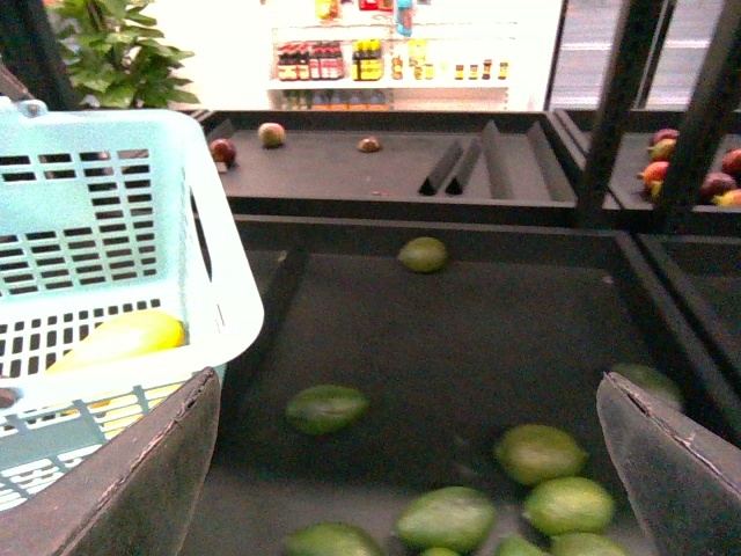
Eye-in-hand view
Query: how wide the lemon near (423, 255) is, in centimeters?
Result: The lemon near (423, 255): about 7.7 cm.
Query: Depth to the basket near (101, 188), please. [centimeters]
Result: I'd say 41.0 cm.
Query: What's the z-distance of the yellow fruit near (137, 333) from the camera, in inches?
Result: Approximately 14.3 in.
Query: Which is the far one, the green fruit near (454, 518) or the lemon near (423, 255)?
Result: The lemon lies farther out.
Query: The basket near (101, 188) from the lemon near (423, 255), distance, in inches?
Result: Estimated: 22.7 in.
